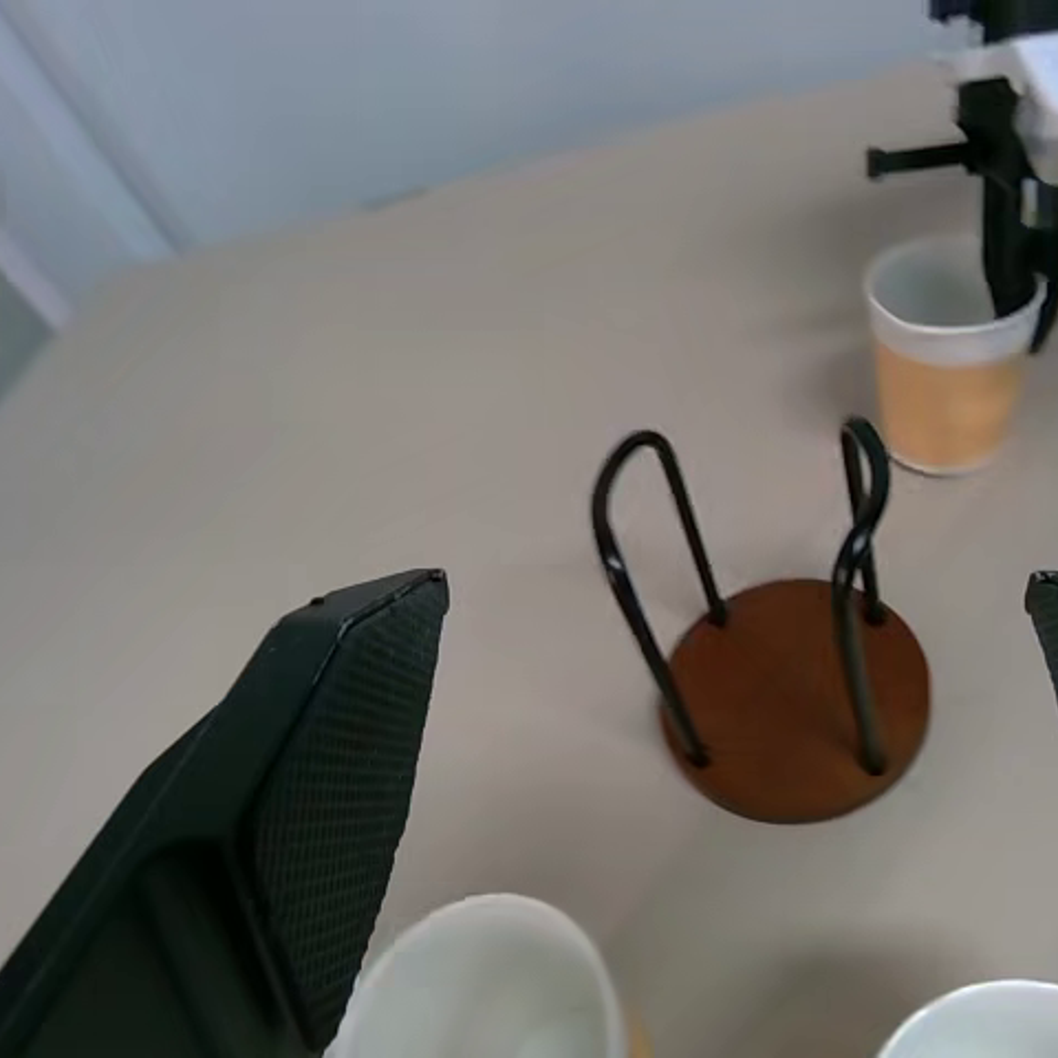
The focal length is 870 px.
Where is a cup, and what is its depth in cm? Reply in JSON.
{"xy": [953, 358], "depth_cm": 34.1}
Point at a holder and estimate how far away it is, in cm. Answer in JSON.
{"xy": [796, 695], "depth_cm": 33.1}
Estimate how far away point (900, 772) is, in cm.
30.3
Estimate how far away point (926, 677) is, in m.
0.32
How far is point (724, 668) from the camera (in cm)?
34.5
